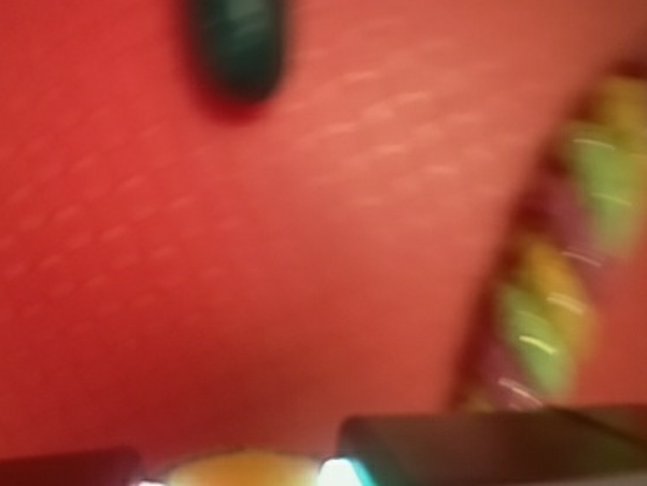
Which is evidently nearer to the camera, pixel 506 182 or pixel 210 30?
pixel 210 30

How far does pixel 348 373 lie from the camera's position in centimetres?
12.8

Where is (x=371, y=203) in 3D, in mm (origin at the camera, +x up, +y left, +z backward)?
(8, -10, -126)

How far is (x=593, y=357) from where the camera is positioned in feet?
0.43

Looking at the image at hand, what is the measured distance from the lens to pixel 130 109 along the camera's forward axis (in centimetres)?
12.2

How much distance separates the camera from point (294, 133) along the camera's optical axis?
12.4cm

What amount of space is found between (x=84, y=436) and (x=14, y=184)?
6.0cm

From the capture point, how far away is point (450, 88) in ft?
0.41

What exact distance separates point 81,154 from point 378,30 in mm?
68

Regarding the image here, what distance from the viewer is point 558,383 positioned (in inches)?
4.55

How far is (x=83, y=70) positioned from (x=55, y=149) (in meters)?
0.02

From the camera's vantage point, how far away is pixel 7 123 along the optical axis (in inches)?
4.73

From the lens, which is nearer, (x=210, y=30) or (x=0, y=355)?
(x=210, y=30)

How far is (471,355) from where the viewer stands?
5.01 inches

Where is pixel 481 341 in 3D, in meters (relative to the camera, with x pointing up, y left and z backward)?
(-0.021, -0.034, -0.125)

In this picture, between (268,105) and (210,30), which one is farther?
(268,105)

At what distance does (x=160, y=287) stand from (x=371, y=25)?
71mm

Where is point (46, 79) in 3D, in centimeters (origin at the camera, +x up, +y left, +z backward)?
(3.6, 5.9, -12.0)

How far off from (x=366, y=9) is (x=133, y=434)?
4.16 inches

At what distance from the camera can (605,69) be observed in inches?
5.02

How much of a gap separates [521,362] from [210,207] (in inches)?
2.78
